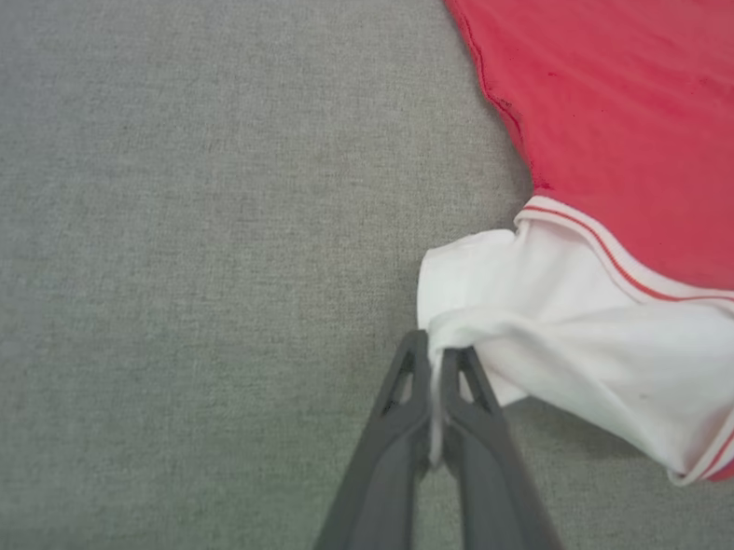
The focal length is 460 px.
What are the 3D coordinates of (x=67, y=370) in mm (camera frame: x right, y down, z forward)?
(-101, 33, 172)

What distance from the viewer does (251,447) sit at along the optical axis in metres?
0.163

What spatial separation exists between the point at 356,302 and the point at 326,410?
0.134 ft

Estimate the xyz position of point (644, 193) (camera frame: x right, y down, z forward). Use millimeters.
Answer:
(124, -37, 188)

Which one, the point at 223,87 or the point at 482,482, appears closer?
the point at 482,482

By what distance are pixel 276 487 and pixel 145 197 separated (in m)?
0.123

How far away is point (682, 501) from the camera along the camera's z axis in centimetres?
15.4

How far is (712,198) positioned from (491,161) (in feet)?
0.345

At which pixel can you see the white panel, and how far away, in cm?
(594, 356), 12.3 cm

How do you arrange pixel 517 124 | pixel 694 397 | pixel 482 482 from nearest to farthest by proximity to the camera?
pixel 482 482
pixel 694 397
pixel 517 124

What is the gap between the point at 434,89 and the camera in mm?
227

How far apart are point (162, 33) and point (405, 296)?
0.184 meters

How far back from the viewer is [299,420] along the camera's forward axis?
0.543 feet

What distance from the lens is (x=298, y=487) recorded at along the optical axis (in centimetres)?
15.8

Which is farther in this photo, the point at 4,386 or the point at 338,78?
the point at 338,78

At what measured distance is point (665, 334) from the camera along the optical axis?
0.407ft

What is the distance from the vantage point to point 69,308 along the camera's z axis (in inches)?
7.09

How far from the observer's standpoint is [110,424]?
16.6 cm
